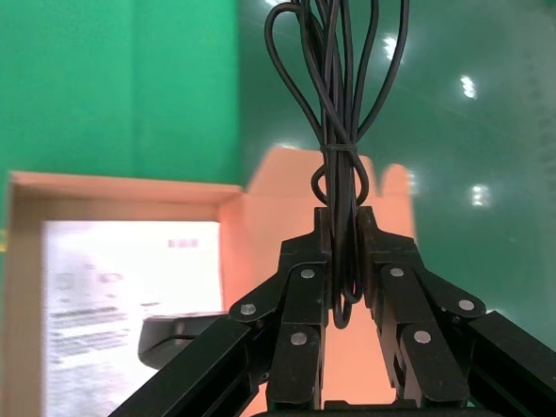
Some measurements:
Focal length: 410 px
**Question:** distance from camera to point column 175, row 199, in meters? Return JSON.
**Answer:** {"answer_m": 0.405}

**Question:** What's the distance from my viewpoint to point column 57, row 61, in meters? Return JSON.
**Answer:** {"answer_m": 0.380}

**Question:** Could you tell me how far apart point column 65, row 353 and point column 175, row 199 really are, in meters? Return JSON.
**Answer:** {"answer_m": 0.157}

